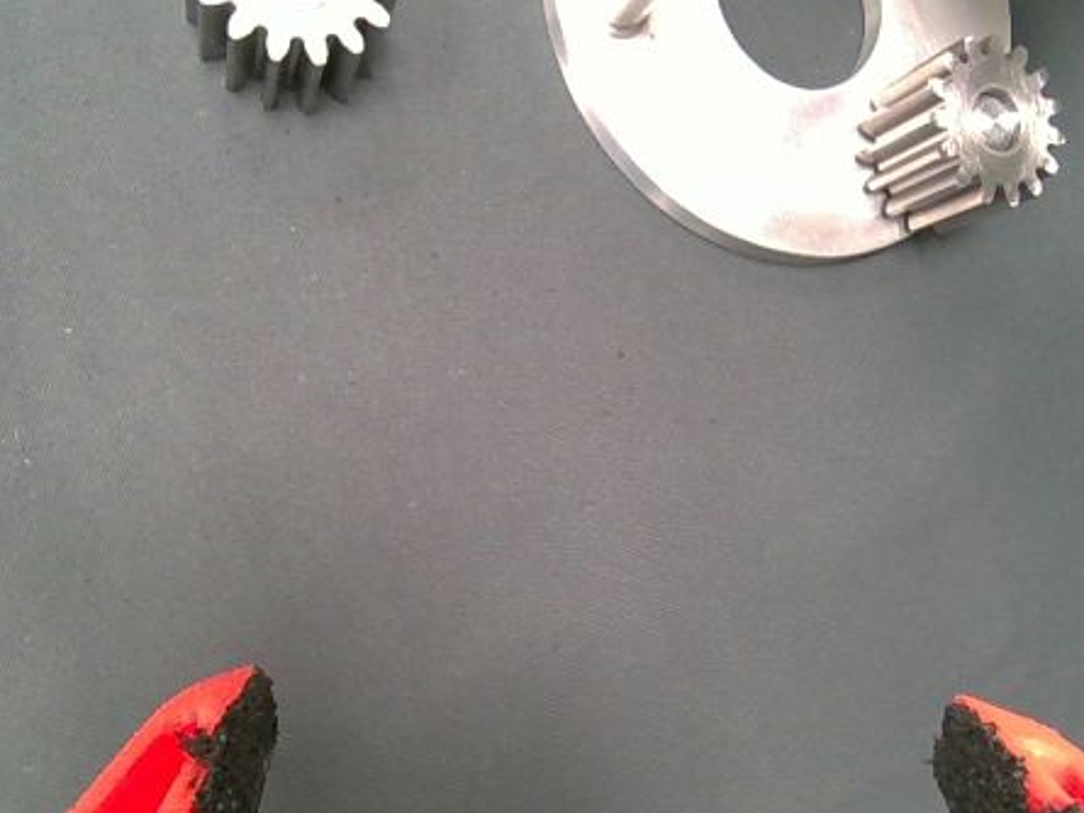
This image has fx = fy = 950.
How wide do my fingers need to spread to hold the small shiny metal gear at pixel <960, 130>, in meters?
0.048 meters
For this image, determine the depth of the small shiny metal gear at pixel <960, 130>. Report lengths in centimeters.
22.4 centimeters
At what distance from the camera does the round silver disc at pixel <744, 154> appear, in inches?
9.3 inches
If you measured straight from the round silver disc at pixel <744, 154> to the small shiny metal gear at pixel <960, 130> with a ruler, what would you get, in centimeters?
5.1 centimeters
